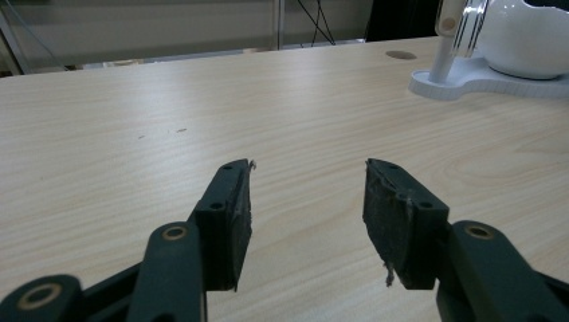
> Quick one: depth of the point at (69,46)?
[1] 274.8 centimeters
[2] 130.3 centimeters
2
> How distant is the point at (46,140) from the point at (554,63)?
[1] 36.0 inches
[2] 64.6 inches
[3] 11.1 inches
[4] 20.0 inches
4
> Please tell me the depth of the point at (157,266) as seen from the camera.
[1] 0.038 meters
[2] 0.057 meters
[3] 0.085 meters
2
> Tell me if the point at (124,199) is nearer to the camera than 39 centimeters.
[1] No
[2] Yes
2
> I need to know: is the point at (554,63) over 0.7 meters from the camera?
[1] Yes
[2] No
2
